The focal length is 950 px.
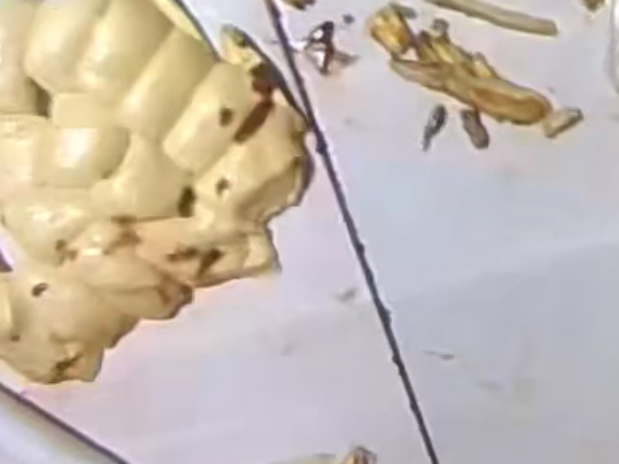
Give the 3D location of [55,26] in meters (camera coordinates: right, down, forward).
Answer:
(-0.124, -0.100, 0.480)

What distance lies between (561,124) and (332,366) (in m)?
0.17

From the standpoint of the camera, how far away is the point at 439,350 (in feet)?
1.57

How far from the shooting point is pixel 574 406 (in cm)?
48.2

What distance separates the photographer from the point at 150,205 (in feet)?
1.54

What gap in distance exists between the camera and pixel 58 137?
47.7 centimetres

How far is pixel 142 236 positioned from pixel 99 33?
3.98 inches

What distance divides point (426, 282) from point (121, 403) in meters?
0.17

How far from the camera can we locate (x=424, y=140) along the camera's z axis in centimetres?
47.5

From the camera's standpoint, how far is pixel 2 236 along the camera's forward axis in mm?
488

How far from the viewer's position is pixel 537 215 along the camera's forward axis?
47.5 cm

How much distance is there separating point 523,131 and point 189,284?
183 millimetres

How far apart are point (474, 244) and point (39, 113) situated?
225 millimetres

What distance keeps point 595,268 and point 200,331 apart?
204 mm

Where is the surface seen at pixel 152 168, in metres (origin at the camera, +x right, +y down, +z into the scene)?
(-0.076, -0.031, 0.471)

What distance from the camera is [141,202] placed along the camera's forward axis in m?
0.47

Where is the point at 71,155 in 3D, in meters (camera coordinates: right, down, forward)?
(-0.117, -0.037, 0.478)

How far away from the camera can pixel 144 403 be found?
1.636ft
